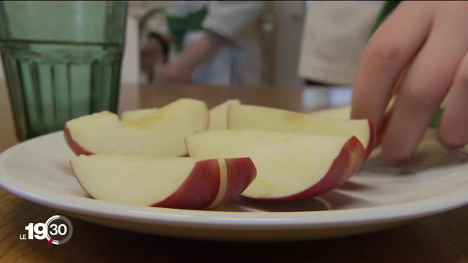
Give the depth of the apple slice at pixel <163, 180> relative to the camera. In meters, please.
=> Somewhere near 0.317 m.
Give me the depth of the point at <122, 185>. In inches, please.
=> That's 12.6 in.
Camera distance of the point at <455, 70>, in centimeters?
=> 39.6 cm or so.
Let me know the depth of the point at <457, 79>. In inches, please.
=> It's roughly 15.4 in from the lens.
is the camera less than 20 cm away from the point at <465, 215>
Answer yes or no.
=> No.
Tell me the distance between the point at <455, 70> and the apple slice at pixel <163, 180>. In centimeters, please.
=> My estimate is 15.8 cm.
